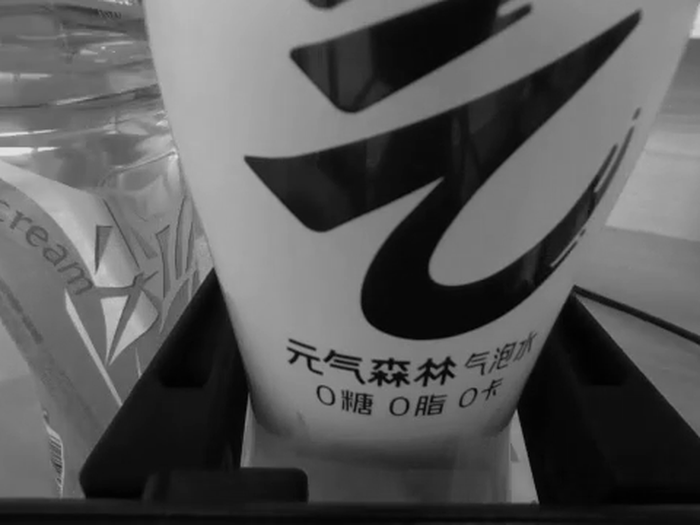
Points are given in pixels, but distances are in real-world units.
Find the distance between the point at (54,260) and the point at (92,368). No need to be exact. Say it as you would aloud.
Four centimetres.
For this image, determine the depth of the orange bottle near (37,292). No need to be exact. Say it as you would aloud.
Twelve centimetres.
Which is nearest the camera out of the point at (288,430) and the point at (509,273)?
The point at (509,273).
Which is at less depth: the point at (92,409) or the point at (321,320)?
The point at (321,320).
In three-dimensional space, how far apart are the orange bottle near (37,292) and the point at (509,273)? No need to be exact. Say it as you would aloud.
Eleven centimetres.
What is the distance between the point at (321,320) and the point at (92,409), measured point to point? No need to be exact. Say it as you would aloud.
Eleven centimetres.
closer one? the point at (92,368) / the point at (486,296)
The point at (486,296).
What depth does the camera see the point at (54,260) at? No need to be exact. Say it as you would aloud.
Eleven centimetres.
